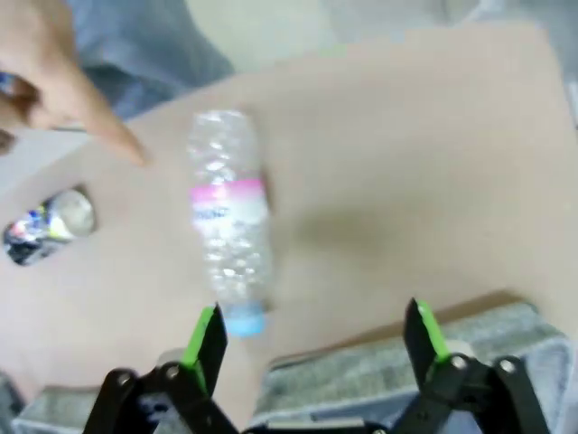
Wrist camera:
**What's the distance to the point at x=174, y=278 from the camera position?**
11.3 inches

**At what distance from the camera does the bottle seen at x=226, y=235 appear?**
8.8 inches

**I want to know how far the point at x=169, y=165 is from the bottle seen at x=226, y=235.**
3.7 inches

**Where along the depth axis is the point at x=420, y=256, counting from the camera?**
10.1 inches

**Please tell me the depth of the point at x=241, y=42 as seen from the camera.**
42.5 inches

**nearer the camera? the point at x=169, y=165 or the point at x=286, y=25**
the point at x=169, y=165

